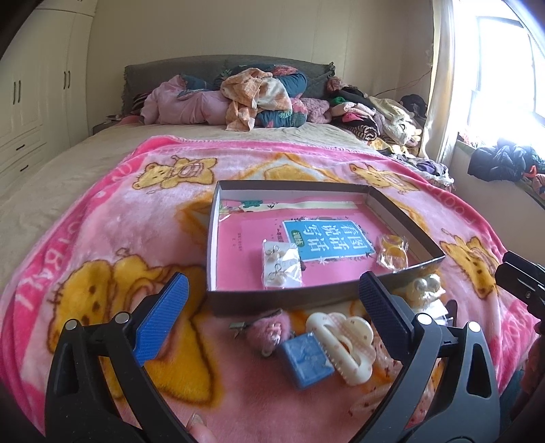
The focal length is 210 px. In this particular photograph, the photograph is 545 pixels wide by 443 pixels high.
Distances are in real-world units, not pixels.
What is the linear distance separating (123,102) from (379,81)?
114.30 inches

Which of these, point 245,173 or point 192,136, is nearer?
point 245,173

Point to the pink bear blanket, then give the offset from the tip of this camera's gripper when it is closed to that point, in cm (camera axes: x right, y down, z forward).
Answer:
(102, 272), offset (-20.0, 3.1, 5.1)

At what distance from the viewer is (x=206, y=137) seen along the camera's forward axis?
85.0 cm

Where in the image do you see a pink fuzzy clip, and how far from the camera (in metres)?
(267,332), 0.143 metres

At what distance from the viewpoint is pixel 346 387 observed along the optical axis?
0.405 ft

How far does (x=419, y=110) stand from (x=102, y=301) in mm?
2447

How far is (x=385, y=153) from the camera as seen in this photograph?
149.7 centimetres

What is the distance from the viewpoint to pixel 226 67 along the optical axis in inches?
62.12

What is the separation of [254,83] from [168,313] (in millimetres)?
1236

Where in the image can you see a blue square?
(304, 356)

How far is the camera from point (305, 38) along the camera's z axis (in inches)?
63.49

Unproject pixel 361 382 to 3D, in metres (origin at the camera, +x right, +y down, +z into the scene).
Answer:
(0.068, 0.124, 0.110)

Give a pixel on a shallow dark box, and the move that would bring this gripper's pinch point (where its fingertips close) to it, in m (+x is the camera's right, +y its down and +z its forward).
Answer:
(272, 301), offset (0.001, 0.038, 0.040)

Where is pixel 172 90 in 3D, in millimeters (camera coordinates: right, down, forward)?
(-798, -1015, 1336)

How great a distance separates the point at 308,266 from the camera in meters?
0.241

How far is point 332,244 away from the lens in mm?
276

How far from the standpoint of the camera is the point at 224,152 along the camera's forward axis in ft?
1.843

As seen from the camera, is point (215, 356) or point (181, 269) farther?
point (181, 269)

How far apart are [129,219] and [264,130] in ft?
2.946

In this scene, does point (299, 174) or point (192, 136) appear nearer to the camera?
point (299, 174)
